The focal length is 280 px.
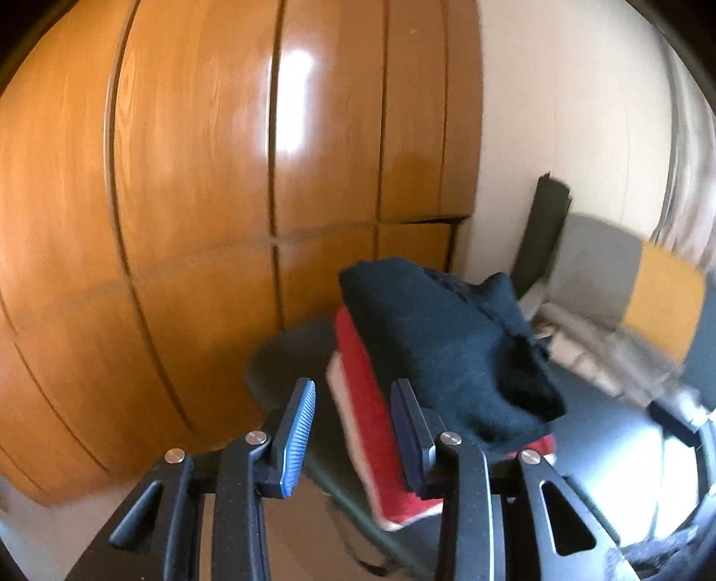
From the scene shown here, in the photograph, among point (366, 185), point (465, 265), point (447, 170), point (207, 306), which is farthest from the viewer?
point (465, 265)

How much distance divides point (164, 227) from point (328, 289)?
0.605 metres

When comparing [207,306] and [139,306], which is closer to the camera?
[139,306]

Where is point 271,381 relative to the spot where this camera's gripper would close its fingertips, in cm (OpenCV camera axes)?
(-17.3, 11.8, 44.5)

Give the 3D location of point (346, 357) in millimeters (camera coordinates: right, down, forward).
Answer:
(-5, 60, 357)

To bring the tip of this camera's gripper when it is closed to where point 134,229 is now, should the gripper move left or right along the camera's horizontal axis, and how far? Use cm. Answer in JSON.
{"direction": "left", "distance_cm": 54.6}

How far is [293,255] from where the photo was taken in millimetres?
864

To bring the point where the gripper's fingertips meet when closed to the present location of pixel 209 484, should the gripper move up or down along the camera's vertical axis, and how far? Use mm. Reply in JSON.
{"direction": "down", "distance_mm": 30}

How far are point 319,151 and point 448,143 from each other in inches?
28.24

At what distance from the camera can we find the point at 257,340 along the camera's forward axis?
2.955ft

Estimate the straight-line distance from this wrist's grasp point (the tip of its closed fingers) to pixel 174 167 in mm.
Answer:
712

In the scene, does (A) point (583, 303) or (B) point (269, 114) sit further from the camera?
(A) point (583, 303)

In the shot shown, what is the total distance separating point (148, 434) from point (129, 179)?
32.75 inches

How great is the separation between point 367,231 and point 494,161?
0.951 metres

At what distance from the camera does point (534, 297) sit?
3.234 feet

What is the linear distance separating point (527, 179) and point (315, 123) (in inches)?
44.57

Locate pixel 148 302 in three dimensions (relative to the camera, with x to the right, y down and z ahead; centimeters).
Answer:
(-55.8, -2.5, 61.7)

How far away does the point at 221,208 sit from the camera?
65.7cm

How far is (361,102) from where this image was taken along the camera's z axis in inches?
29.32

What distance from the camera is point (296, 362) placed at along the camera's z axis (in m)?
0.629

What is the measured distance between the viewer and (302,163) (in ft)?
2.435

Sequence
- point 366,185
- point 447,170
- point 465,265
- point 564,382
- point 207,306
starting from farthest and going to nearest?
point 465,265 → point 447,170 → point 366,185 → point 207,306 → point 564,382

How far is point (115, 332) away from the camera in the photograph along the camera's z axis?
1.864 feet

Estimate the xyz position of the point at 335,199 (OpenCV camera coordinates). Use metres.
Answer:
(-0.051, -0.373, 0.871)

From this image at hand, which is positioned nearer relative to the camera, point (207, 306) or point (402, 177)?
point (207, 306)

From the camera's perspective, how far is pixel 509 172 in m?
1.188

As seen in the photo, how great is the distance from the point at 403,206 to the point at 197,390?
1059 millimetres
